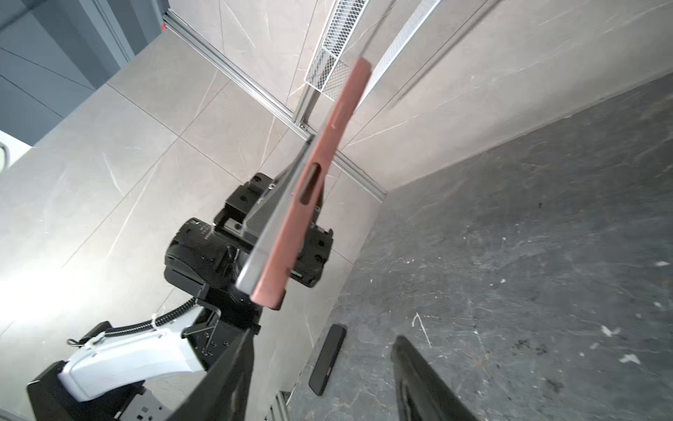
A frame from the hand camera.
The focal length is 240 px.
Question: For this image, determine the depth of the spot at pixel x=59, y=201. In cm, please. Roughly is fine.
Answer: The spot at pixel x=59, y=201 sits about 63 centimeters away.

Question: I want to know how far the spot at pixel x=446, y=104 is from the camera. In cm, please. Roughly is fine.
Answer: I'd say 53 centimeters.

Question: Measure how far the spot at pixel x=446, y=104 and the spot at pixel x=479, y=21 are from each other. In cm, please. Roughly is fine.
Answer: My estimate is 16 centimeters.

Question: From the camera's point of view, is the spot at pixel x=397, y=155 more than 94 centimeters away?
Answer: Nope.

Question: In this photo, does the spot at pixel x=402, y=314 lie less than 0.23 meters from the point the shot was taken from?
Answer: Nope.

